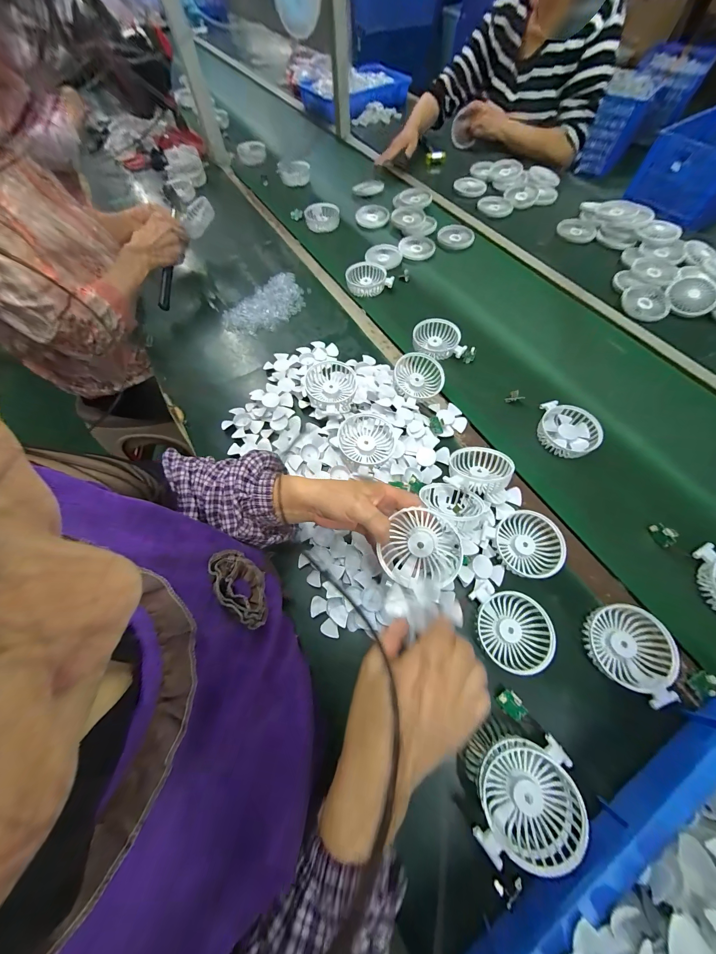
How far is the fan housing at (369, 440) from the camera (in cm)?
49.0
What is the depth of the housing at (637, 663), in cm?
36.3
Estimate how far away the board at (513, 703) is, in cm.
35.8
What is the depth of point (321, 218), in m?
0.806
